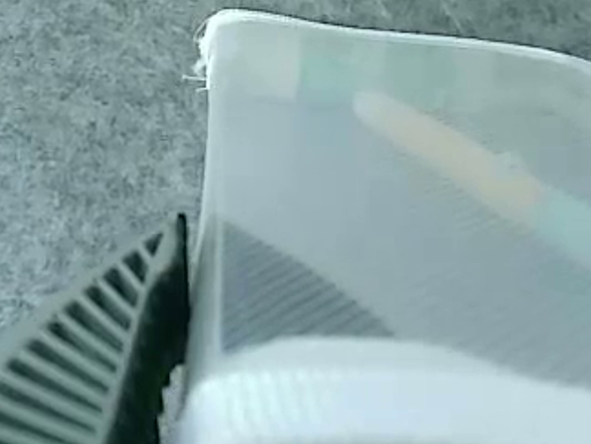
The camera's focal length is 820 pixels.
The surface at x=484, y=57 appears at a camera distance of 0.282 metres.
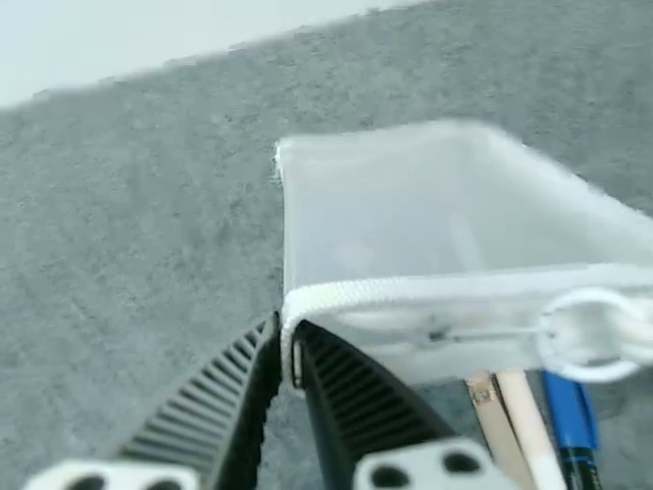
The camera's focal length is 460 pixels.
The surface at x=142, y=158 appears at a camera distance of 0.356 metres.
